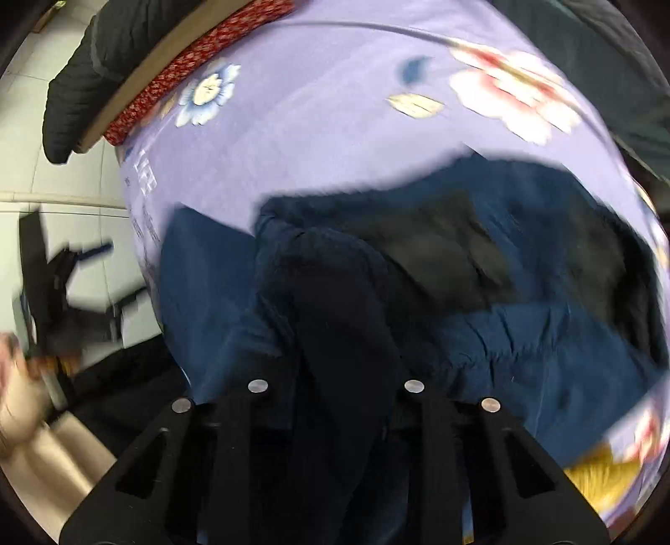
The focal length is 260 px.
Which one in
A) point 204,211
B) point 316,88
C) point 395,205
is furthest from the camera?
point 204,211

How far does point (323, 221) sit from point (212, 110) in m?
0.267

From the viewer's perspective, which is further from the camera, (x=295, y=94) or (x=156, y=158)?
(x=156, y=158)

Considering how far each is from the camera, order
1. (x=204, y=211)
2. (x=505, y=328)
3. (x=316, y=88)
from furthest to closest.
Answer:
(x=204, y=211)
(x=316, y=88)
(x=505, y=328)

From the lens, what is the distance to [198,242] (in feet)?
0.858

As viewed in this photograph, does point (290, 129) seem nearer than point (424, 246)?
No

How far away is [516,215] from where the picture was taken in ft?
0.549

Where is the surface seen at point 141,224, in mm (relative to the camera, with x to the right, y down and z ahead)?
(-321, -79, 336)

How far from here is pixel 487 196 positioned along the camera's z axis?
0.177 m

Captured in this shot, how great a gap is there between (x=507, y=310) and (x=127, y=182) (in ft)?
1.967

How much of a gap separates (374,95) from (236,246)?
0.222 meters

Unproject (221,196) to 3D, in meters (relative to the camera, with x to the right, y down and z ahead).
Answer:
(-0.139, -0.093, 0.288)

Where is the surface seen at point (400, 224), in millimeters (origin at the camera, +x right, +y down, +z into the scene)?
(51, -36, 191)

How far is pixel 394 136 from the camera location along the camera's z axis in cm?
22.9

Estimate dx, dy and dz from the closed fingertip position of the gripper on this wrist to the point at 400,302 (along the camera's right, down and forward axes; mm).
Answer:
(46, -16, 49)

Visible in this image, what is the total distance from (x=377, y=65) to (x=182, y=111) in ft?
1.034

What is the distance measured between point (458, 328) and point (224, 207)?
280 mm

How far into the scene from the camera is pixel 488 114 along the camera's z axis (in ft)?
0.648

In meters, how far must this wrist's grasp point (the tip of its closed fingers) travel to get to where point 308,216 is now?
0.136

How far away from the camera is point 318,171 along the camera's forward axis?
25.3 cm

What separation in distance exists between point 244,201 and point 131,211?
26.8 cm

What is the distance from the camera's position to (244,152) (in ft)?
0.910

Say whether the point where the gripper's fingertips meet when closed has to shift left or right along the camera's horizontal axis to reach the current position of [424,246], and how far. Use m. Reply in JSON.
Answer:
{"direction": "right", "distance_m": 0.065}

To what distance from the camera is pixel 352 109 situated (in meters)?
0.239

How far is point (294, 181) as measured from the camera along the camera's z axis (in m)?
0.260

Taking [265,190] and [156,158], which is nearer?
[265,190]
